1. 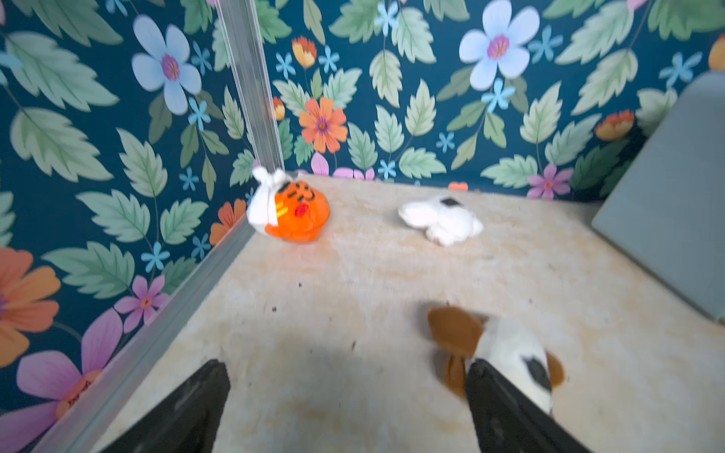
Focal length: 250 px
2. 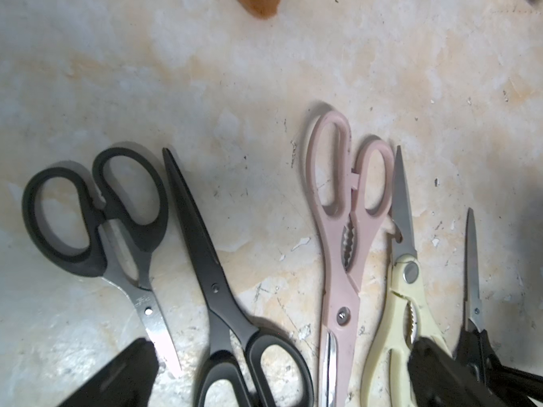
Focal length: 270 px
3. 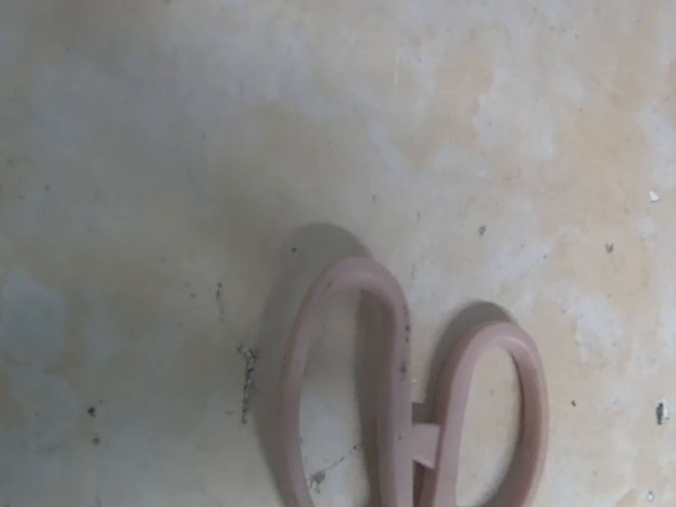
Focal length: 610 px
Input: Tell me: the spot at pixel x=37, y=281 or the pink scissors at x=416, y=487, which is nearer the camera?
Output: I'd say the spot at pixel x=37, y=281.
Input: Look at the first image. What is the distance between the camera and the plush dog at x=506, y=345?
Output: Somewhere near 182 millimeters.
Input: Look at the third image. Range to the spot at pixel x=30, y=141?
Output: Depth: 128 millimeters.
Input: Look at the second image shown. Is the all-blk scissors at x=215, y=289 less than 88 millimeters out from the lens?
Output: No
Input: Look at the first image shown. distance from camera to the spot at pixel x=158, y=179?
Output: The depth is 300 millimeters.
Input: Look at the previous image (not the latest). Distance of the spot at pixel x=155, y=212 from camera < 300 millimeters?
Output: Yes
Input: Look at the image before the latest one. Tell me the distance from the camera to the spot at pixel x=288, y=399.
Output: Maybe 172 millimeters.
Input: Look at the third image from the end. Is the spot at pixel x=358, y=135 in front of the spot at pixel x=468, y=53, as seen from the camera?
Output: No
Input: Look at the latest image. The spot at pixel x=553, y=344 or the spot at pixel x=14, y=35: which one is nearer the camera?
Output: The closer one is the spot at pixel x=14, y=35.
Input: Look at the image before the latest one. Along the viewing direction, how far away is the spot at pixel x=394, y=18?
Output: Around 199 millimeters.
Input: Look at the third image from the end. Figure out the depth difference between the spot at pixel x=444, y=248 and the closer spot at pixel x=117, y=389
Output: The spot at pixel x=444, y=248 is farther by 101 millimeters.
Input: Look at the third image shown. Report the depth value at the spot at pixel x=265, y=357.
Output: The spot at pixel x=265, y=357 sits about 138 millimeters away.
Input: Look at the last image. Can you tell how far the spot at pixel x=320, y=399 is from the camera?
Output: 141 millimeters from the camera.
